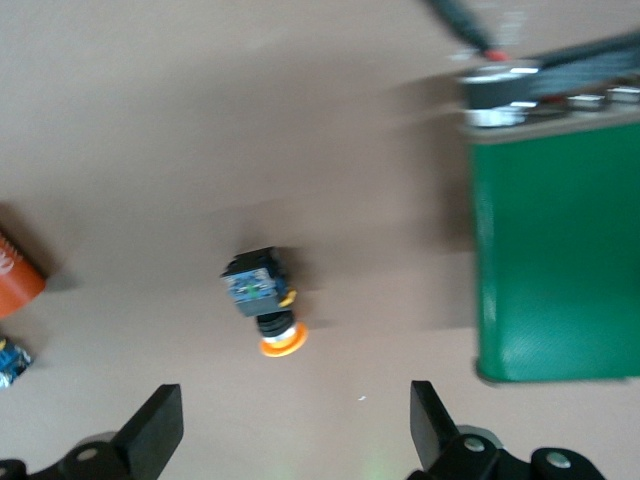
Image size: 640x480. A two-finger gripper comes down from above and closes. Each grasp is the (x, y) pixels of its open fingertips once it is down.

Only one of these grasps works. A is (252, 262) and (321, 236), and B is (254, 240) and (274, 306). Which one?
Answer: B

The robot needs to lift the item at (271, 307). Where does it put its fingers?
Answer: [[223, 281], [294, 255]]

